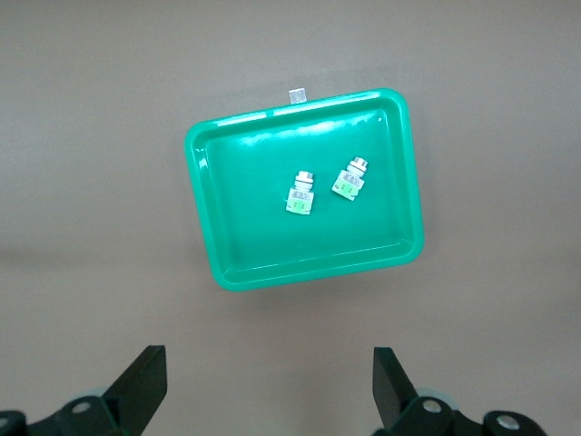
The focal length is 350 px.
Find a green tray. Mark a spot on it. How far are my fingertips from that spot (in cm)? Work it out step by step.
Where the fingertips would meet: at (271, 355), depth ≈ 16.4 cm
Green tray: at (245, 159), depth ≈ 54.7 cm
Forward = object depth − fingertip depth = 54.7 − 16.4 = 38.3 cm
Right of the fingertips ≈ -6.4 cm
Down from the fingertips ≈ -15.9 cm
Total distance = √(forward² + right² + down²) = √(38.3² + (-6.4)² + (-15.9)²) = 42.0 cm
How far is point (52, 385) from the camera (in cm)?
62.0
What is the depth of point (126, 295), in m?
0.589
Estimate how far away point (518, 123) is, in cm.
53.1
